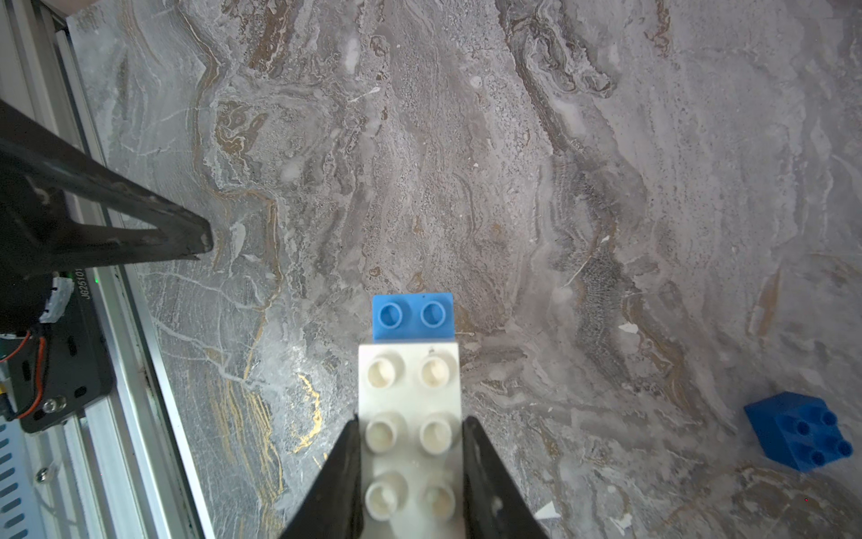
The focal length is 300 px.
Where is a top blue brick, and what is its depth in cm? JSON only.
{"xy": [411, 317], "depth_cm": 11.0}
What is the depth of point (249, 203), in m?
0.25
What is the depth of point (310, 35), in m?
0.27
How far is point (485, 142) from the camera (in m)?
0.25
